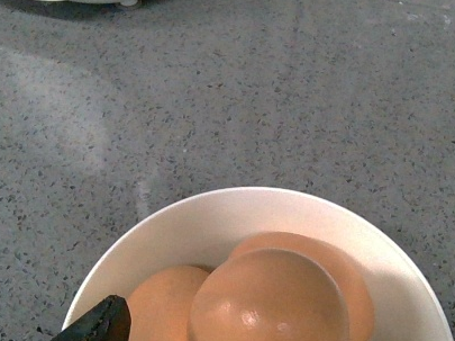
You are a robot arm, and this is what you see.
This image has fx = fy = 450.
The smooth orange-brown egg near column 270, row 331 sideways from the fingers: how far, in inches? Use a full sentence.
Answer:
To be in line with the smooth orange-brown egg near column 270, row 331, the fingertips should slide 0.3 inches to the left.
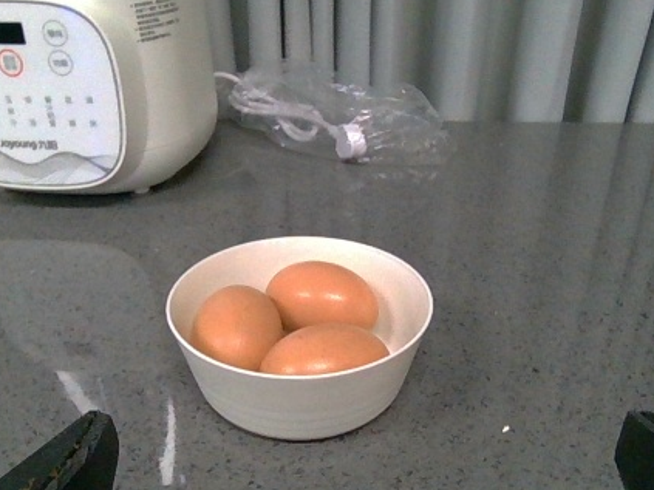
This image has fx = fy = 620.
The white bowl near column 297, row 399 sideways from the fingers: how far, in inches? Use a full sentence.
Answer:
To be in line with the white bowl near column 297, row 399, the fingertips should slide 0.5 inches to the left.
